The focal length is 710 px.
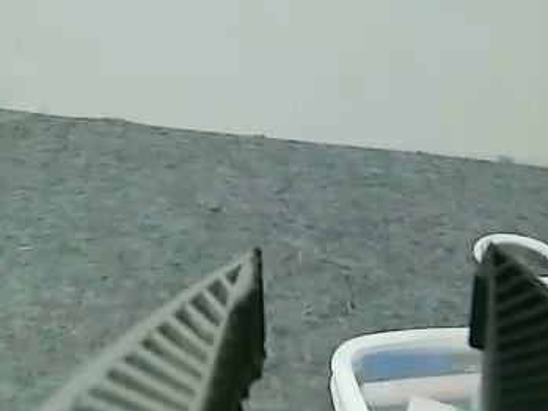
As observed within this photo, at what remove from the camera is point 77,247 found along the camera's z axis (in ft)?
1.406

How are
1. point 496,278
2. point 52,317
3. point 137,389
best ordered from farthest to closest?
point 52,317
point 496,278
point 137,389

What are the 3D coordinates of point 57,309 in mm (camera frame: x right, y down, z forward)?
(-112, 53, 385)

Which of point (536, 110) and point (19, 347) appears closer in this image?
point (19, 347)

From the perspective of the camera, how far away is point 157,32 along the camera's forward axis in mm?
516

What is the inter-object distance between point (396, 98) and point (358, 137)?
45mm

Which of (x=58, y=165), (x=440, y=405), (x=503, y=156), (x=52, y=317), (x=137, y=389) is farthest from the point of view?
(x=503, y=156)

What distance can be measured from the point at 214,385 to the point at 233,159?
435 millimetres

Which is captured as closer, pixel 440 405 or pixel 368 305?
pixel 440 405

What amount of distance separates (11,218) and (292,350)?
0.192 meters

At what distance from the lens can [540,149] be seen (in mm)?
574

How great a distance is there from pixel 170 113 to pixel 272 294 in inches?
7.98

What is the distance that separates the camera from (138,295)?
400 millimetres

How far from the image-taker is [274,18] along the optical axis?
51.0cm

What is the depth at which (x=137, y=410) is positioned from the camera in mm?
94

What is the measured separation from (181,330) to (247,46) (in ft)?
1.428

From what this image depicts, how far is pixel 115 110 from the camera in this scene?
0.551 m

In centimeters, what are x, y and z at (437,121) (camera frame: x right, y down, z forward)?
(13.1, -6.7, 55.8)

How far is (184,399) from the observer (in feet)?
0.315

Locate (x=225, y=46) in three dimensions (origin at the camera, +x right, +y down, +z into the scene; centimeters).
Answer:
(-3.6, -11.8, 52.2)

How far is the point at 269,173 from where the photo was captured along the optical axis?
0.519 meters

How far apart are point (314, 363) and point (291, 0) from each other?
0.264 meters

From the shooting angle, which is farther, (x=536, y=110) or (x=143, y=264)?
(x=536, y=110)
